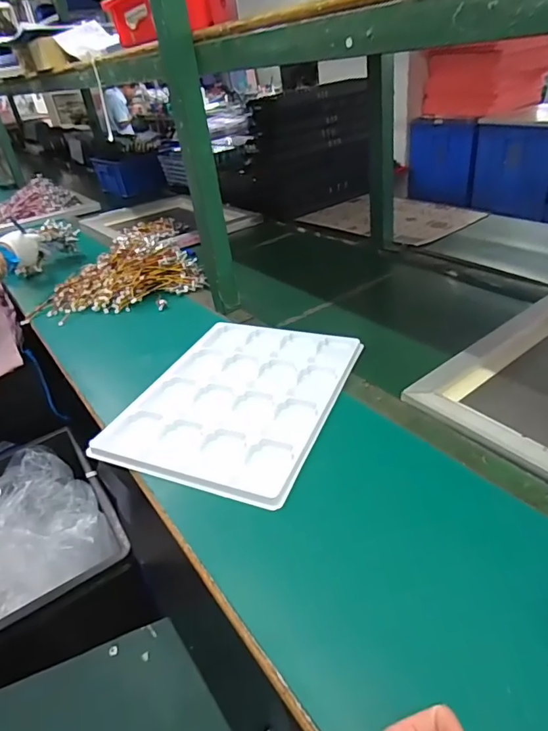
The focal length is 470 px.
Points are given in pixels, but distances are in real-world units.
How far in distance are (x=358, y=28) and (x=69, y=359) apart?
70.5 cm

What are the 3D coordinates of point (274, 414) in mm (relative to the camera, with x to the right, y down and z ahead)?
(1, 69, 654)

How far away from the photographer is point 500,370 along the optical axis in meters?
0.703

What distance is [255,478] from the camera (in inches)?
21.93

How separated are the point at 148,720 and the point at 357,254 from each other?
1010 millimetres

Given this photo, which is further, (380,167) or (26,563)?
(380,167)

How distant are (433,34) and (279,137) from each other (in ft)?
3.360

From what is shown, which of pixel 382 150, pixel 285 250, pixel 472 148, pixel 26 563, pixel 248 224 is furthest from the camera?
pixel 472 148

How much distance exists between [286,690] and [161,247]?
0.958 m

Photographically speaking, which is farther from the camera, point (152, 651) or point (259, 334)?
point (259, 334)

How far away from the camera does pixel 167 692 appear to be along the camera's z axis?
63.8cm

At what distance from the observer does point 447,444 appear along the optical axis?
1.908 feet

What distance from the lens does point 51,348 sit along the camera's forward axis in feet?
3.017

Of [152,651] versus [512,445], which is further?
[152,651]

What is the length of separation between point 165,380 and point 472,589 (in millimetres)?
513

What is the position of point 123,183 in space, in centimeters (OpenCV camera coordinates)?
(-65.5, -79.2, 202.1)

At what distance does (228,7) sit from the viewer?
27.59 inches

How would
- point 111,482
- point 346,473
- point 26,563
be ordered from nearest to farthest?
point 346,473 < point 26,563 < point 111,482

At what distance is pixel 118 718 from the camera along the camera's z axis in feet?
2.063

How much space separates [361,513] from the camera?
1.653 feet

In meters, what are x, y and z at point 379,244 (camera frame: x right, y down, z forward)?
(0.261, -0.300, 1.151)

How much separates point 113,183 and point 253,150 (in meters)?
0.967

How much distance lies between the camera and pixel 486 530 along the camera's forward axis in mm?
452
